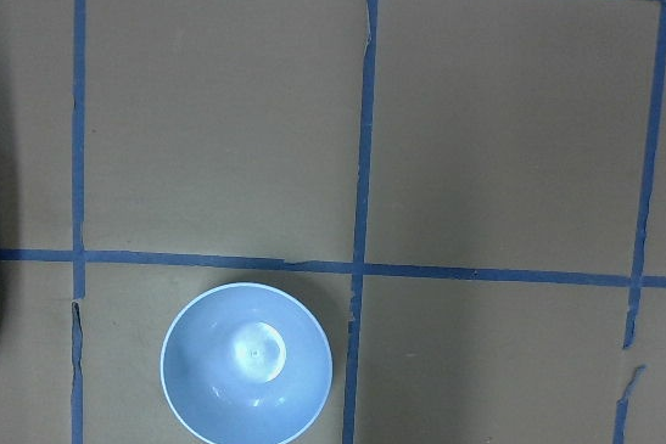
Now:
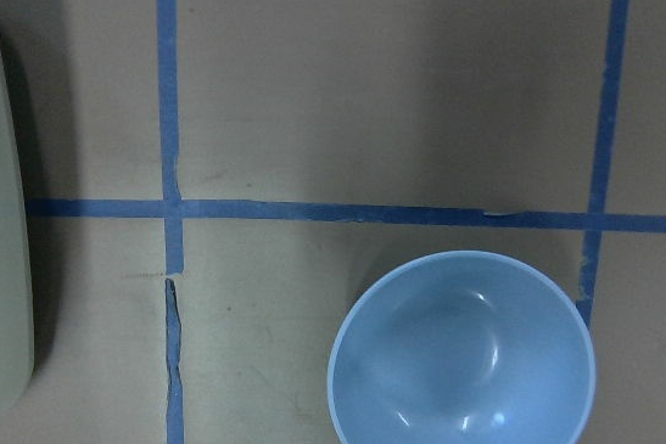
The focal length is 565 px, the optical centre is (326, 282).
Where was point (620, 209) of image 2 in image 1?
[374, 260]
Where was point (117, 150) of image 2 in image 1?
[44, 217]
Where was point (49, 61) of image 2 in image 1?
[3, 161]
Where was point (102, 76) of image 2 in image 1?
[36, 171]
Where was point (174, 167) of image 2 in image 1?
[80, 228]
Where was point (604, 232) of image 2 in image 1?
[364, 276]
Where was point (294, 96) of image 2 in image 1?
[157, 185]
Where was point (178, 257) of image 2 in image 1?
[81, 287]
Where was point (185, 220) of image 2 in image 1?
[87, 263]
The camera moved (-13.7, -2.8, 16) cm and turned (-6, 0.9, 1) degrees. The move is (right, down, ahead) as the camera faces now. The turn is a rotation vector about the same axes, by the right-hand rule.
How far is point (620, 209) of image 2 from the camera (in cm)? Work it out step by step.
Same point in image 1: (374, 260)
Lens distortion: small
Without the rotation = (374, 260) rotated by (6, -0.9, -1) degrees = (365, 200)
Shift in x = 365 - 620 = -255 px
Pixels from centre = 365 - 326 = 39 px
Depth = (focal length * move right - pixels from centre * move ahead) / shift = (565 * (-13.7) - 39 * 16) / (-255) = (-7740.5 - 624) / (-255) = -8364.5 / (-255) = 32.8 cm
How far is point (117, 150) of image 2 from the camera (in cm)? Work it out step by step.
Same point in image 1: (44, 217)
Lens distortion: small
Without the rotation = (44, 217) rotated by (6, -0.9, -1) degrees = (26, 160)
Shift in x = 26 - 117 = -91 px
Pixels from centre = 26 - 326 = -300 px
Depth = (focal length * move right - pixels from centre * move ahead) / shift = (565 * (-13.7) - (-300) * 16) / (-91) = (-7740.5 - (-4800)) / (-91) = -2940.5 / (-91) = 32.3 cm
